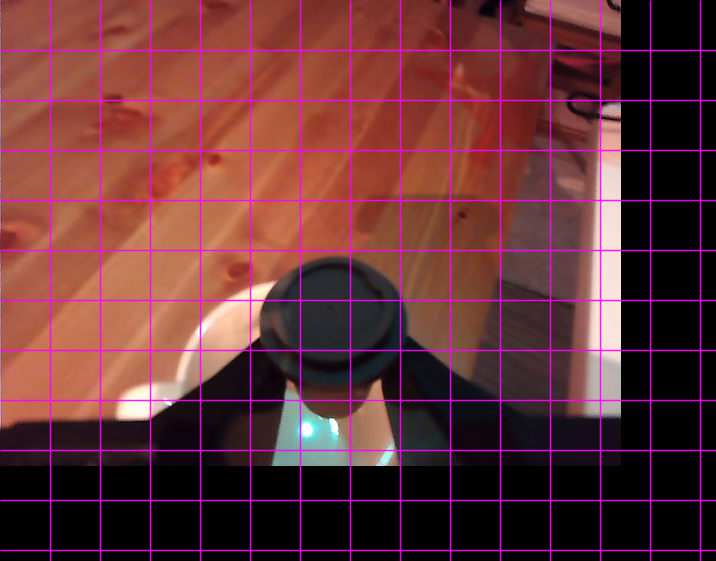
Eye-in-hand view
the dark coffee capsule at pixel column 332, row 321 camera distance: 102 mm
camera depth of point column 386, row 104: 394 mm
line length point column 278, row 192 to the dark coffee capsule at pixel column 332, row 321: 227 mm
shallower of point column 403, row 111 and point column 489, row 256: point column 489, row 256
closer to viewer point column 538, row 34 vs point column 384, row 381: point column 384, row 381
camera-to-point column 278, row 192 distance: 320 mm
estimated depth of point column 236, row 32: 442 mm
